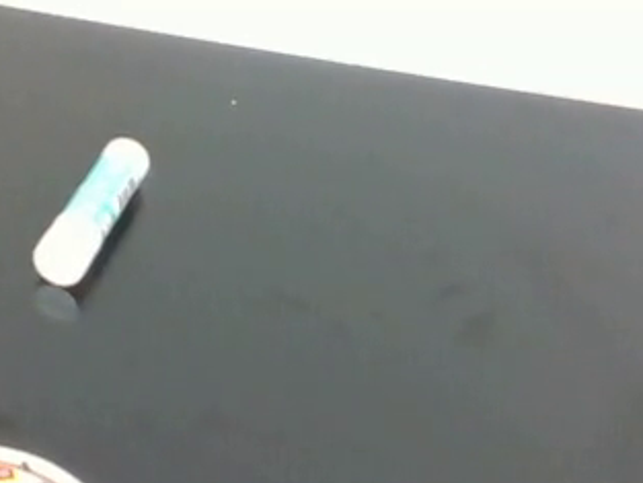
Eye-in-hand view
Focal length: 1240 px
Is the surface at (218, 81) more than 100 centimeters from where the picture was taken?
No
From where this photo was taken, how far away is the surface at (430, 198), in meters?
About 0.59 meters
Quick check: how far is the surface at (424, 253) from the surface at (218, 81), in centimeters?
About 15 centimeters
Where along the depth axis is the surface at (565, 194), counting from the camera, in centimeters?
About 62 centimeters
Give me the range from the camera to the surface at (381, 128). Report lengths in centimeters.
About 63 centimeters
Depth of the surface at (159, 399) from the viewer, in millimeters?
About 451 millimeters
